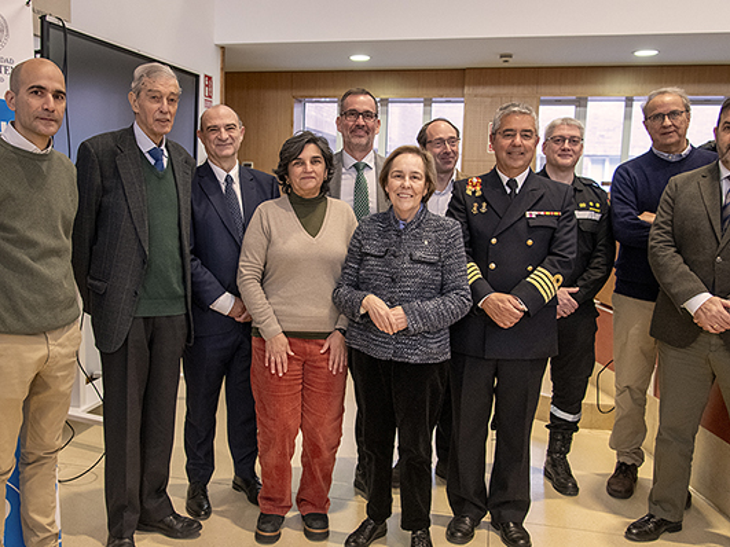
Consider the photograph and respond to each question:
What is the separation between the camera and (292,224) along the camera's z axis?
237 cm

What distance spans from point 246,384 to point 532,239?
4.41 feet

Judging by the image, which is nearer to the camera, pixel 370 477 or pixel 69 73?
pixel 370 477

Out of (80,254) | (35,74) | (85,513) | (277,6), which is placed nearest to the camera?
(35,74)

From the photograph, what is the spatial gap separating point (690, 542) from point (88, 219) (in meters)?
2.79

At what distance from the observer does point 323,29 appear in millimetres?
5958

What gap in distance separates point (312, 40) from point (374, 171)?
361 cm

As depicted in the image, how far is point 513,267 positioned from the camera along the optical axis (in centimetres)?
246

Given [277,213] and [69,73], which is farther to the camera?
[69,73]

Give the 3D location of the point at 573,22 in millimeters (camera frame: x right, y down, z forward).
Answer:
(1850, -2251, 5776)

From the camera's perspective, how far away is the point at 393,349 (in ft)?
7.32

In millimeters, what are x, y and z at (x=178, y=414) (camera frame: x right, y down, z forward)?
(-1237, 933, 3951)

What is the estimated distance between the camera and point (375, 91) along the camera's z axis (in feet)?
25.2

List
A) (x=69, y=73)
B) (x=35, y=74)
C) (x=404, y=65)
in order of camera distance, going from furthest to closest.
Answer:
(x=404, y=65), (x=69, y=73), (x=35, y=74)

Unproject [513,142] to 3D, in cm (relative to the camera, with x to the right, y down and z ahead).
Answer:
(57, -51, 248)

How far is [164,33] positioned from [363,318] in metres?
3.67

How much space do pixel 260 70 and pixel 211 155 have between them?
5.52m

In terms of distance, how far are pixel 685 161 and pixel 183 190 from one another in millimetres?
2343

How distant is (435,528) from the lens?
2.72 metres

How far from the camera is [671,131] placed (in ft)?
10.1

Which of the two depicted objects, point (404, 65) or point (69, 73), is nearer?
point (69, 73)

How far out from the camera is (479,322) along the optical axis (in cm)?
246

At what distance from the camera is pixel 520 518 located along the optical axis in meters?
2.58
